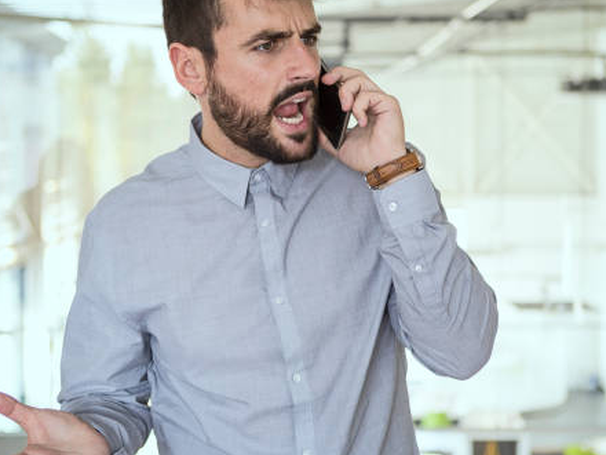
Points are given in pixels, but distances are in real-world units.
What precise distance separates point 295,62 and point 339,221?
23 cm

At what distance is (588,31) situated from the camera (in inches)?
138

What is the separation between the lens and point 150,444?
2675 mm

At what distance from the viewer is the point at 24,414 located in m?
1.08

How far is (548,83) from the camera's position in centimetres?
356

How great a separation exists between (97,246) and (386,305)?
42 centimetres

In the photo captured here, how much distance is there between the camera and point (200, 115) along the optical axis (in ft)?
4.50

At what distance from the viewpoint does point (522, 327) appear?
3.57 m

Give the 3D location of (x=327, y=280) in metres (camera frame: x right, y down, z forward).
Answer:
(0.03, 0.07, 1.23)

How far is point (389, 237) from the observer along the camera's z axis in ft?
3.87

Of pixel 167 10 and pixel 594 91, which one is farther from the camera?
pixel 594 91

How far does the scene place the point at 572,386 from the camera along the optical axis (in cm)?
363

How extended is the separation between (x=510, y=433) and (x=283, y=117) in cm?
267

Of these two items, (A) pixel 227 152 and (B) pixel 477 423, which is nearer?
(A) pixel 227 152

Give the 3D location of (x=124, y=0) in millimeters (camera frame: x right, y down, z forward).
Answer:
(-626, -796, 3106)

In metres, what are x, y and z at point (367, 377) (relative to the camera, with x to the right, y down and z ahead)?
(0.09, 0.21, 1.24)

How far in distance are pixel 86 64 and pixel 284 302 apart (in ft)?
7.42

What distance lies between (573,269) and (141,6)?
1979mm

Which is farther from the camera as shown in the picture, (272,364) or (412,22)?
(412,22)

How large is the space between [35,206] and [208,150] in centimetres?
216

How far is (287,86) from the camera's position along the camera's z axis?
1.19 m
